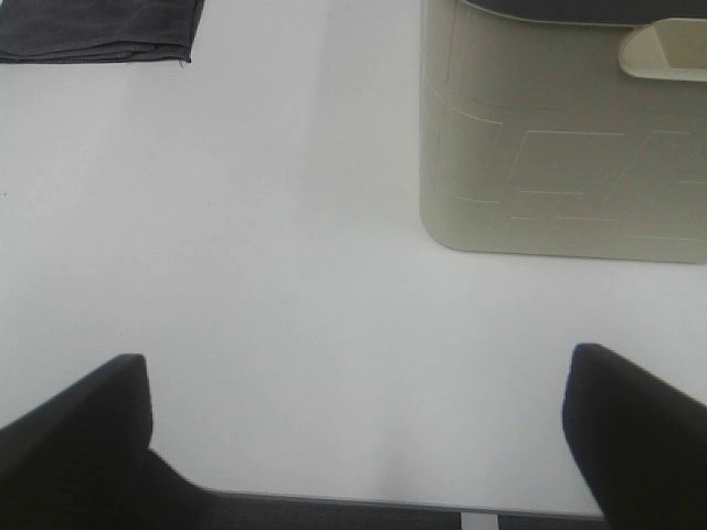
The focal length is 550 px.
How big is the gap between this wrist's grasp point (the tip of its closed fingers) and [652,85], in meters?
0.209

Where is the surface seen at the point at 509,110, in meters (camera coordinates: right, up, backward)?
(0.075, 0.065, -0.268)

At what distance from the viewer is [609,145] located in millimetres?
283

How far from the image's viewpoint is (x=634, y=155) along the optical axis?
0.288 metres

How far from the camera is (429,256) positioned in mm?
391

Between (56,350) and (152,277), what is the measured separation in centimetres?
7.3

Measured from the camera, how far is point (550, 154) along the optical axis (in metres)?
0.293

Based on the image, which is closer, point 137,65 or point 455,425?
point 455,425

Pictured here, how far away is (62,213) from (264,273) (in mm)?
161

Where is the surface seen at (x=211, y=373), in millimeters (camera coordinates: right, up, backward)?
(-88, -79, -344)

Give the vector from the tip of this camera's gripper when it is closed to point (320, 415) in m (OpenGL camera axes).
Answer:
(-0.020, -0.070, -0.210)

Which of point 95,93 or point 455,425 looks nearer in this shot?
point 455,425

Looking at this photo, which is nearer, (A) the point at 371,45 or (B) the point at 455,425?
(B) the point at 455,425

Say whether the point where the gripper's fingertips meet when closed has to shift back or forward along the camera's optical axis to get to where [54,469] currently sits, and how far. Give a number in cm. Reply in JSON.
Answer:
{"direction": "back", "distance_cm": 3.6}

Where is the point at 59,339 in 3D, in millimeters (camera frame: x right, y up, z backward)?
(-188, -60, -357)

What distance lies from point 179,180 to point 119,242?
6.6 cm

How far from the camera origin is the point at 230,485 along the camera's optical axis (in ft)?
1.015

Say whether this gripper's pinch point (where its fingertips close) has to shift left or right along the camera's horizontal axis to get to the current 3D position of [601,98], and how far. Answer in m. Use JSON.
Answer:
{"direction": "right", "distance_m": 0.114}

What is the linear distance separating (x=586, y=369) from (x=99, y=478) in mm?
93

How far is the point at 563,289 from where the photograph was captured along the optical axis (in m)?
0.377

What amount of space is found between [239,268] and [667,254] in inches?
11.47

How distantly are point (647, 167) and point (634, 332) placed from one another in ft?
0.389

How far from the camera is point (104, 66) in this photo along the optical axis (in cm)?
50.2

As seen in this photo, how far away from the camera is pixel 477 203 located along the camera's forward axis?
33.9 centimetres

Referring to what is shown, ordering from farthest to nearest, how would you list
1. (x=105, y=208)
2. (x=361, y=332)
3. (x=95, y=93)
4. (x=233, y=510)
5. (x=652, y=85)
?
(x=95, y=93) > (x=105, y=208) > (x=361, y=332) > (x=233, y=510) > (x=652, y=85)

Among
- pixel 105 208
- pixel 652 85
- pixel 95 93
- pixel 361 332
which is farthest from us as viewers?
pixel 95 93

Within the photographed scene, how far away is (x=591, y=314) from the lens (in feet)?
1.202
